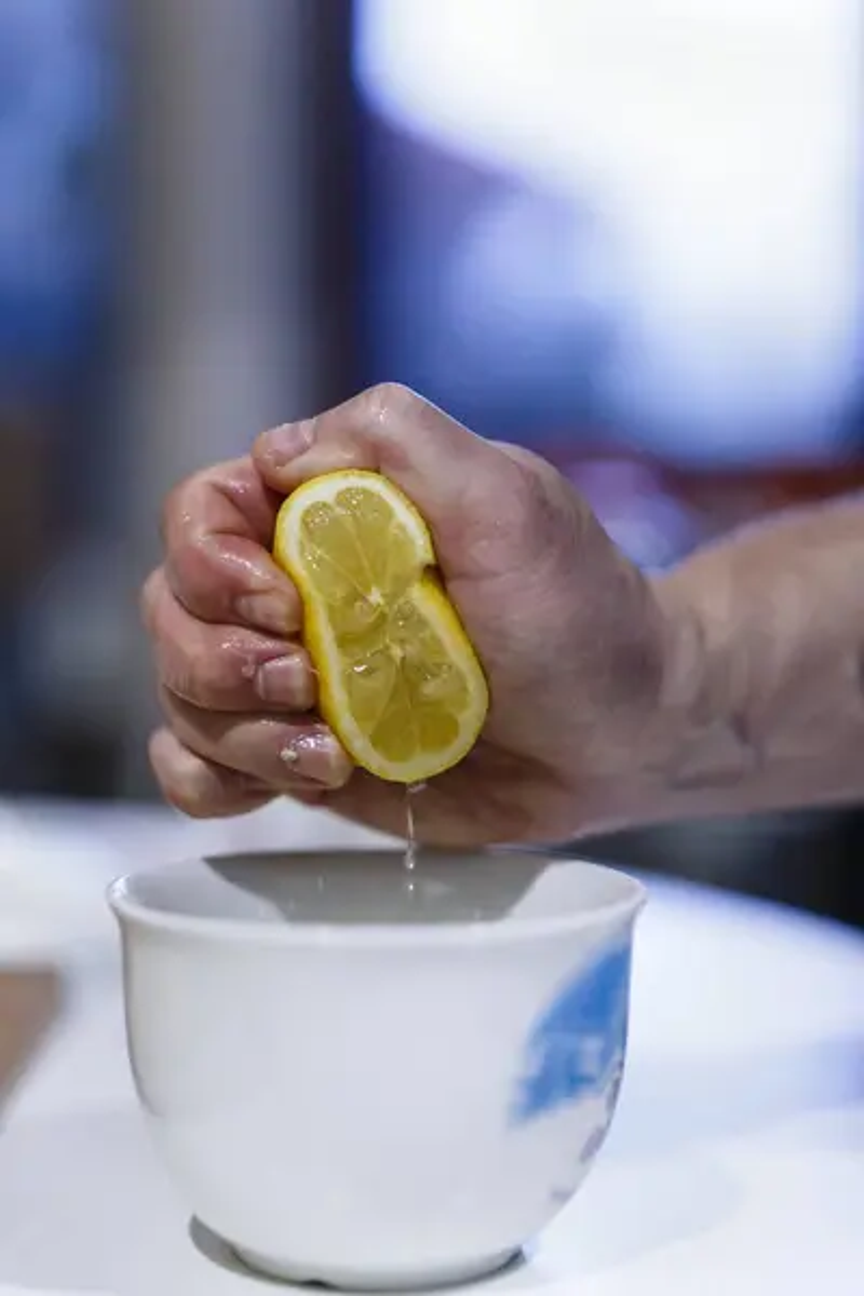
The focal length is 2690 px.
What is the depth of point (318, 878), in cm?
60.9
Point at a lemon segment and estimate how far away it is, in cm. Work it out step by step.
Position in the image: (381, 627)
Edge pixels: (327, 474), (433, 776)
Apparent span = √((433 - 327)² + (776 - 474)²) = 320 px
Physical span ≈ 7.4 cm
Depth = focal length × physical span / apparent span = 2690 × 7.4 / 320 = 62.2 cm
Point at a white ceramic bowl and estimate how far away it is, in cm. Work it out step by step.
Position in the image: (379, 1050)
Edge pixels: (132, 1055), (625, 1042)
Apparent span = √((625 - 132)² + (1055 - 1042)²) = 493 px
Physical span ≈ 9.6 cm
Depth = focal length × physical span / apparent span = 2690 × 9.6 / 493 = 52.4 cm
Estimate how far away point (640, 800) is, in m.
0.74
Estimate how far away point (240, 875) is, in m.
0.59
